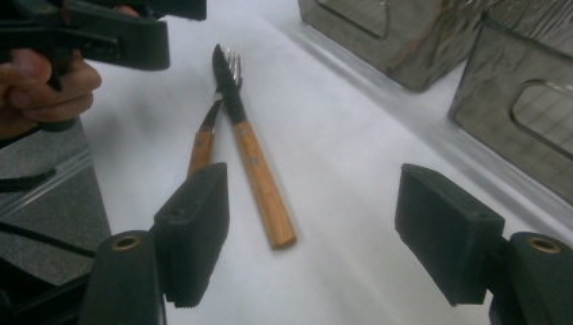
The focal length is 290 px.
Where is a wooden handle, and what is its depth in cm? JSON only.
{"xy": [281, 234], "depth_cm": 17.4}
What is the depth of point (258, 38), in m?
0.292
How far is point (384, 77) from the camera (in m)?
0.235
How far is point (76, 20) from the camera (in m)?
0.126
